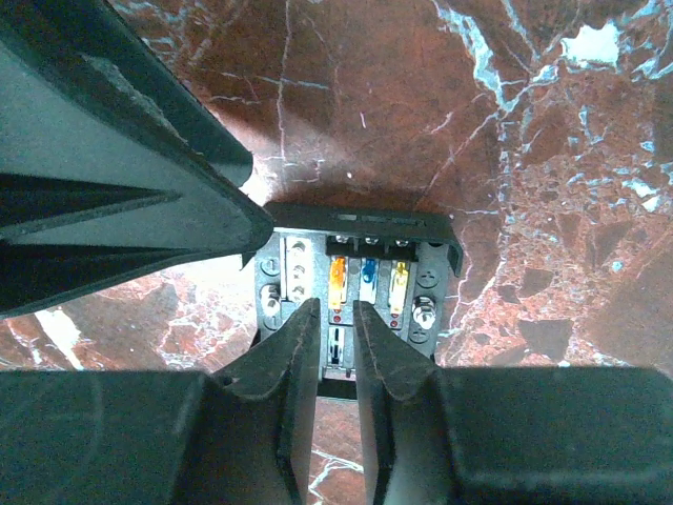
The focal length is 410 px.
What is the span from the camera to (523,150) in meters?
0.167

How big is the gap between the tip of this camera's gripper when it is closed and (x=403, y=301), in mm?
37

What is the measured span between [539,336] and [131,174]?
19.2cm

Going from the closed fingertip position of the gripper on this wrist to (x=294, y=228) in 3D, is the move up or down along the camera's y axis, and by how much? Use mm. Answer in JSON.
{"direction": "up", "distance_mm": 28}

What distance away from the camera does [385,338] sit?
3.96 inches

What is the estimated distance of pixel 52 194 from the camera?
8.8cm

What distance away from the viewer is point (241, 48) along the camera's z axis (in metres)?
0.162

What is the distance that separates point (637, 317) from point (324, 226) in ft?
0.514

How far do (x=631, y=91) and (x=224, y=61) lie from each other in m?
0.158

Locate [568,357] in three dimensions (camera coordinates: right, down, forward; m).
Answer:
(0.116, 0.051, 0.206)

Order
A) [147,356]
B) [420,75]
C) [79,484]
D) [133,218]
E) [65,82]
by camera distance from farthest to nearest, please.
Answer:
[147,356], [420,75], [133,218], [65,82], [79,484]

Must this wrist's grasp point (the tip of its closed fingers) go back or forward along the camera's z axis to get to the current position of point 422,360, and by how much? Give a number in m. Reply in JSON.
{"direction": "back", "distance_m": 0.061}

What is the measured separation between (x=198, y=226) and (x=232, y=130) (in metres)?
0.077

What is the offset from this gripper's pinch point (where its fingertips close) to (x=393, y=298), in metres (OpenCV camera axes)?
(0.028, -0.001, 0.020)

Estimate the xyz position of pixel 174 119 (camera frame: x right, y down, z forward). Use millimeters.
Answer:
(-50, -41, 123)

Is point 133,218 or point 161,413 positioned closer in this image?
point 161,413

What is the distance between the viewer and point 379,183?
17.9 cm

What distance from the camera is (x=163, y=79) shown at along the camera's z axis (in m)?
0.115

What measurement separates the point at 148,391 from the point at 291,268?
13.2cm

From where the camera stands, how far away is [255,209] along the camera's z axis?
12.2cm

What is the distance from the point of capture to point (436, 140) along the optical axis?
0.169 m

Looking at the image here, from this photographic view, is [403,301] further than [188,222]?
Yes

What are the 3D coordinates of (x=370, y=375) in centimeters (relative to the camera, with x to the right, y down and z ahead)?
(0.6, 2.3, 7.9)

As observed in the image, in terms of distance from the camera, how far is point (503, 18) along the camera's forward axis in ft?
0.487

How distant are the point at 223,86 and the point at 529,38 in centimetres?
12.0

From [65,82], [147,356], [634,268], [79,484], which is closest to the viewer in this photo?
[79,484]

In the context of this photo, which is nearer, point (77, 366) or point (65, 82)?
point (65, 82)
